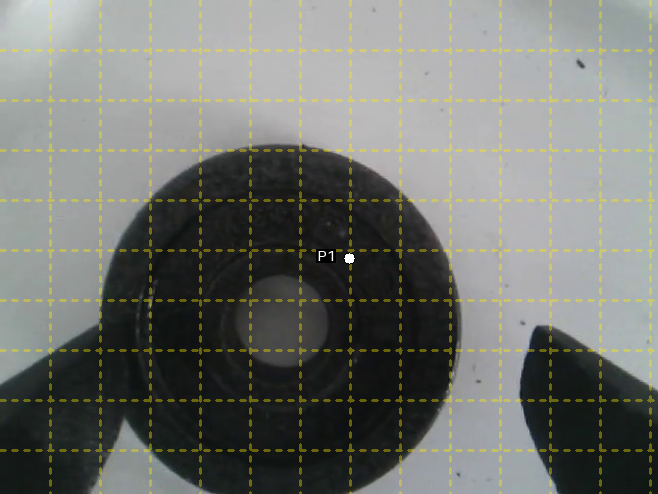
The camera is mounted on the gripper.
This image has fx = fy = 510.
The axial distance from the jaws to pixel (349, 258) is 0.020 m.
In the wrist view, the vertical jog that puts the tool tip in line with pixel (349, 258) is 0.017 m up.
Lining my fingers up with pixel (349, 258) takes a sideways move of 0.007 m right.
